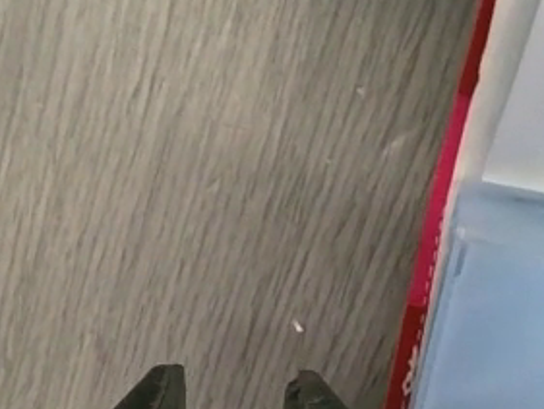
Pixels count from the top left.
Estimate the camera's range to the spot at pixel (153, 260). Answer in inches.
6.8 inches.
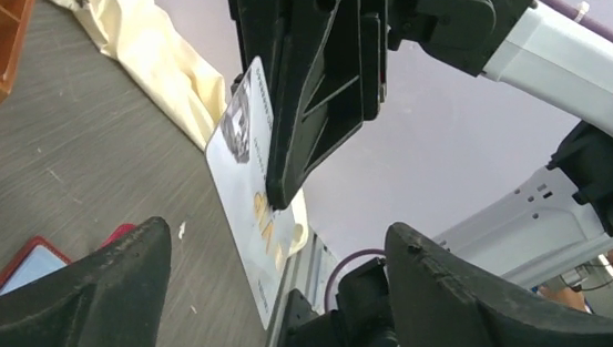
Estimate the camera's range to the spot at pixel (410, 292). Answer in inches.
4.5 inches.
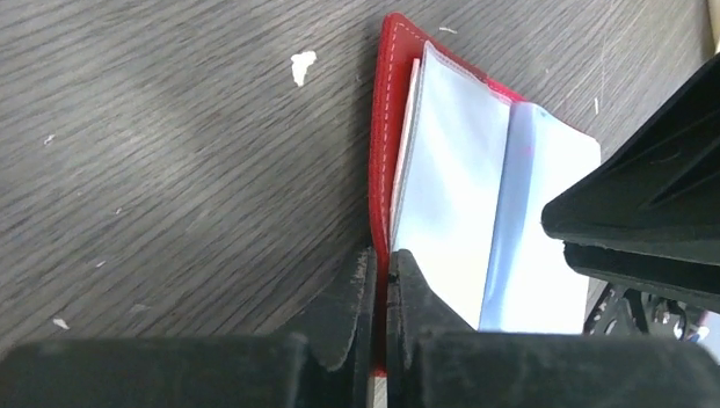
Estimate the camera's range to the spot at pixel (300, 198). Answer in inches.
5.5 inches.
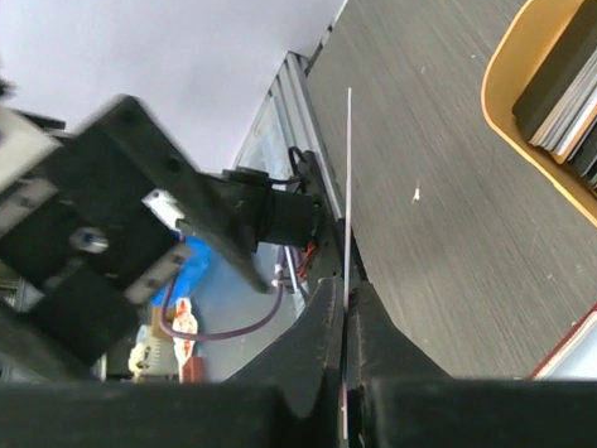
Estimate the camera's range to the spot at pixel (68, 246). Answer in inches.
11.9 inches.
